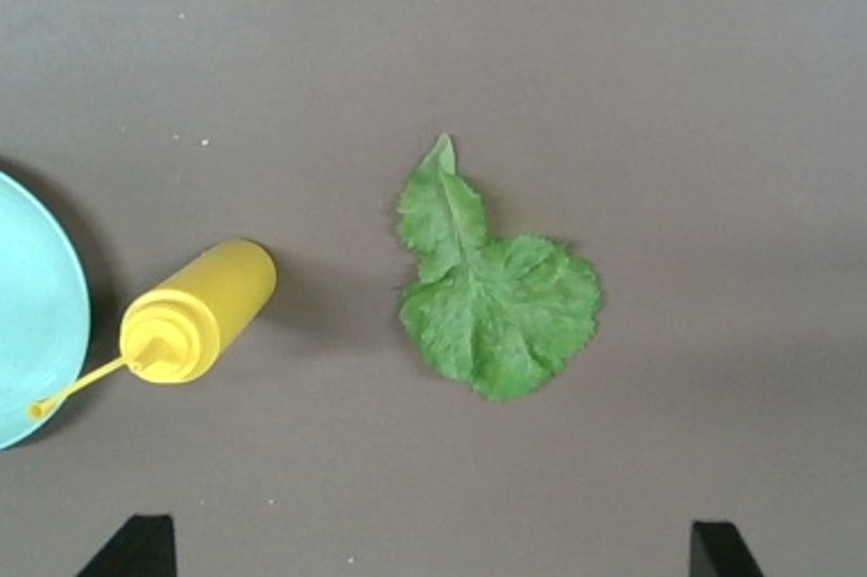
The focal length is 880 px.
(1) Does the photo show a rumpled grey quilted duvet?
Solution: no
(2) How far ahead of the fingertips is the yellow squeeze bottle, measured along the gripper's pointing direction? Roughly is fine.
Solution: 26cm
